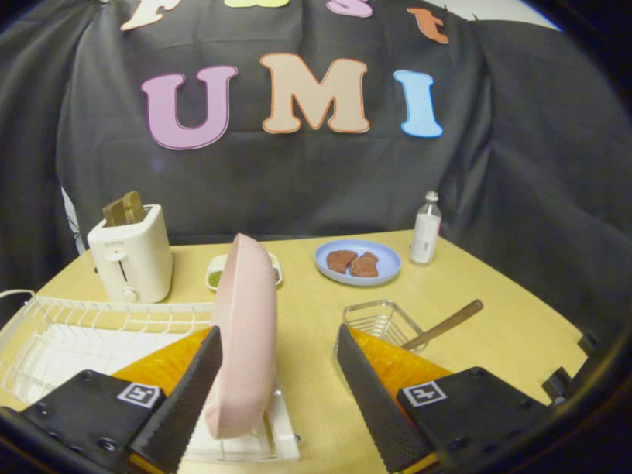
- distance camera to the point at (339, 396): 26.3cm
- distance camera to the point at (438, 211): 61.1cm
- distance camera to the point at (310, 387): 27.7cm
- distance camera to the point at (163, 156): 64.2cm
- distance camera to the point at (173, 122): 60.5cm
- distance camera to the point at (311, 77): 68.7cm
